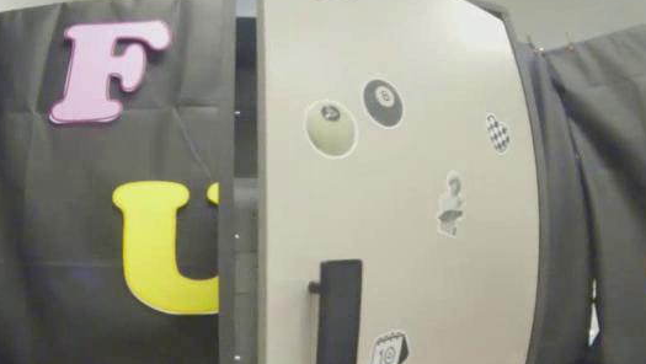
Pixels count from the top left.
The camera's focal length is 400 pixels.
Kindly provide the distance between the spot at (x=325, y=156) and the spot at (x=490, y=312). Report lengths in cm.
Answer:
About 26.9 cm
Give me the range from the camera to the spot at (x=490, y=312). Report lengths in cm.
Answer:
About 38.5 cm
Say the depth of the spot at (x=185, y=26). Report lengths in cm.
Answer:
About 87.1 cm
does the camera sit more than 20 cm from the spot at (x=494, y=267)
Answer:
Yes
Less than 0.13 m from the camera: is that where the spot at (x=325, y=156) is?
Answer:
No
